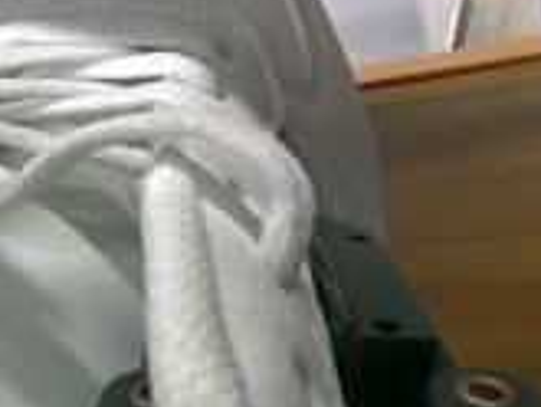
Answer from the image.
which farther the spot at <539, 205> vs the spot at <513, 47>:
The spot at <513, 47>
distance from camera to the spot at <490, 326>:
212 millimetres
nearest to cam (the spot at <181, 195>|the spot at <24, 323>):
The spot at <181, 195>
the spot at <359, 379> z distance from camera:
81 millimetres
